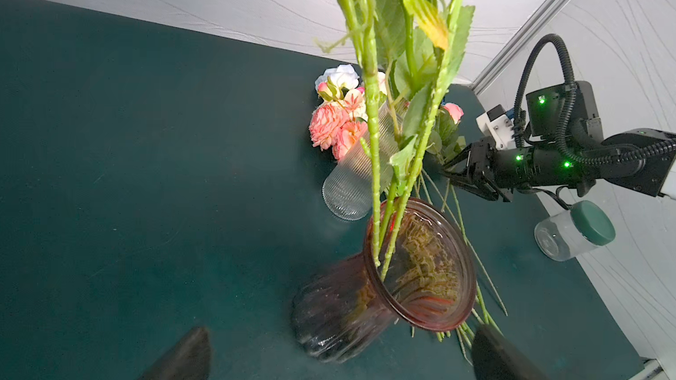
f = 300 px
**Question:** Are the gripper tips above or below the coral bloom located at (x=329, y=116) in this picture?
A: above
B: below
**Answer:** B

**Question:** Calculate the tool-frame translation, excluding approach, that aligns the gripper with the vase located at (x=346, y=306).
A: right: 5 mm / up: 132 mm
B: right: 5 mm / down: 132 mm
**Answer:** B

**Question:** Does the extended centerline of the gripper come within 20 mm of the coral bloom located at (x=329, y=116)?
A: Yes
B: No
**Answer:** B

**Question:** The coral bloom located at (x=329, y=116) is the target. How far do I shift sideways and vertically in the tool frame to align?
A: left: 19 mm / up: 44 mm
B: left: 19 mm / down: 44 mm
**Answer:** B

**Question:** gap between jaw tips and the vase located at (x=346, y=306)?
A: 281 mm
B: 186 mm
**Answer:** B

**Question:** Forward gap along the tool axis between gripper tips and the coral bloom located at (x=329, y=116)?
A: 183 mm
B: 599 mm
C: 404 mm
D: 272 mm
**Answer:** C

